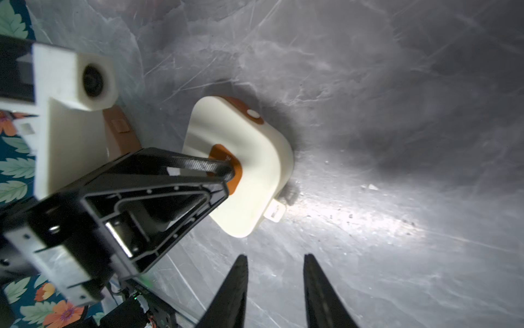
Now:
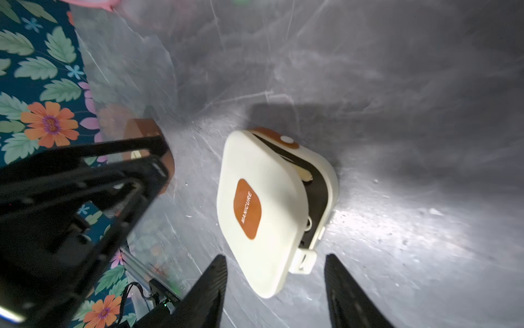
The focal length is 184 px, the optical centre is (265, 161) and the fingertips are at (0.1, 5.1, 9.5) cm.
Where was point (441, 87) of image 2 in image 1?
[375, 79]
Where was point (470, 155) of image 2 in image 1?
[397, 137]
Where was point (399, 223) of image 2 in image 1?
[345, 199]
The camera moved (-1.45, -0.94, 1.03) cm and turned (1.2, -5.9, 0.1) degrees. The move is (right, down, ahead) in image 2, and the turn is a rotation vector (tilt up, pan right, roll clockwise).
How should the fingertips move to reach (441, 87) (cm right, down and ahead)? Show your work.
In image 1: (375, 79)
Lens distortion: small
Without the rotation = (375, 79) rotated by (-1.2, 5.9, -0.1) degrees = (401, 78)
Shift in x = 401 - 441 = -40 px
Pixels from centre = 401 - 265 = 136 px
Depth = (focal length × move right - pixels from centre × move ahead) / shift = (184 × (-1.45) - 136 × 1.03) / (-40) = (-266.8 - 140.08) / (-40) = -406.88 / (-40) = 10.2 cm
Right of the camera ≈ 9.7 cm
Down from the camera ≈ -3.8 cm
Offset = (right, down, depth) - fingertips = (9.7, -3.8, 10.2) - (0.1, 5.1, 9.5) = (9.6, -8.9, 0.7) cm
Between the fingers? no
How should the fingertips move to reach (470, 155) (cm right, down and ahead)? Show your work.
In image 1: (397, 137)
Lens distortion: small
Without the rotation = (397, 137) rotated by (-1.2, 5.9, -0.1) degrees = (428, 139)
Shift in x = 428 - 470 = -42 px
Pixels from centre = 428 - 265 = 163 px
Depth = (focal length × move right - pixels from centre × move ahead) / shift = (184 × (-1.45) - 163 × 1.03) / (-42) = (-266.8 - 167.89) / (-42) = -434.69 / (-42) = 10.3 cm
Right of the camera = (x - centre x) × depth / focal length = (470 - 265) × 10.3 / 184 = 11.5 cm
Down from the camera = (y - centre y) × depth / focal length = (155 - 161) × 10.3 / 184 = -0.3 cm
Offset = (right, down, depth) - fingertips = (11.5, -0.3, 10.3) - (0.1, 5.1, 9.5) = (11.4, -5.4, 0.8) cm
Between the fingers? no
